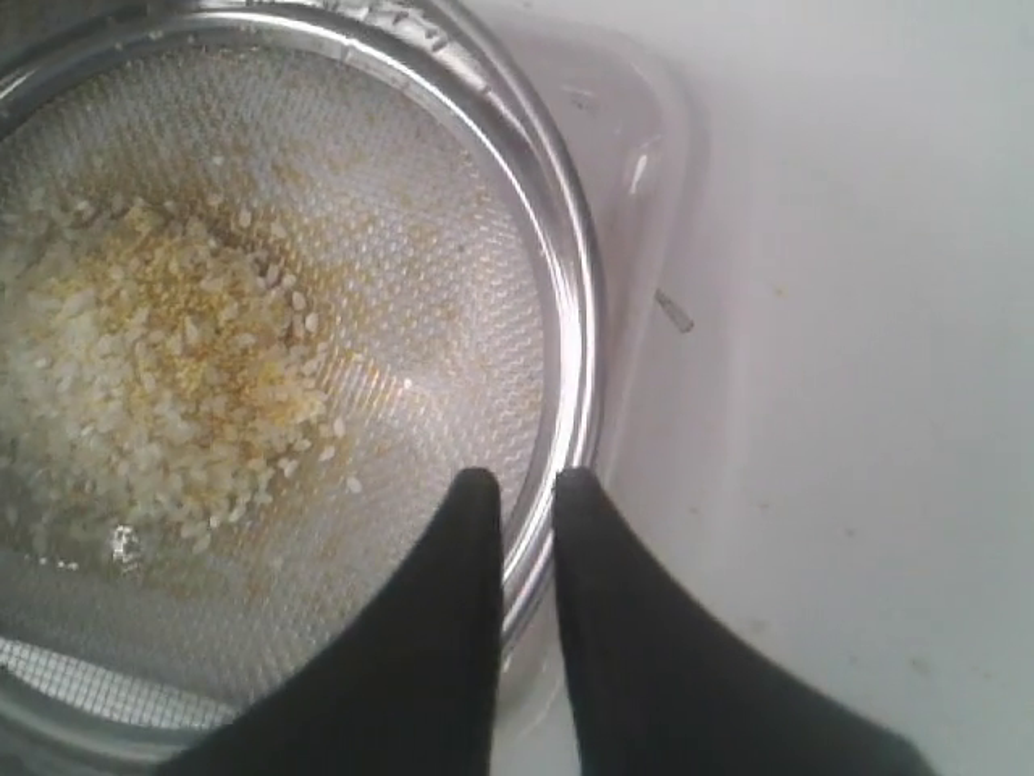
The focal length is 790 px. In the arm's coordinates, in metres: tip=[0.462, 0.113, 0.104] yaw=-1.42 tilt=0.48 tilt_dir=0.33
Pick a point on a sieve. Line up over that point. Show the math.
Sieve: pixel (378, 130)
Where the gripper would land: (531, 528)
Error right in the picture ≈ -0.043 m
Error up in the picture ≈ 0.104 m
Picture right, in the arm's axes = (cos(yaw), sin(yaw)) = (cos(-1.42), sin(-1.42)) = (0.150, -0.989)
Picture up, in the arm's axes = (-sin(yaw), cos(yaw)) = (0.989, 0.150)
Move = error right * picture right + error up * picture up = -0.043 * (0.150, -0.989) + 0.104 * (0.989, 0.150) = (0.096, 0.058) m
New position = tip + move = (0.462, 0.113) + (0.096, 0.058) = (0.558, 0.171) m
Distance to move = sqrt(0.096^2 + 0.058^2) = 0.112 m
Lined up before moving (within 0.02 m)? 0.112 >= 0.02, so no
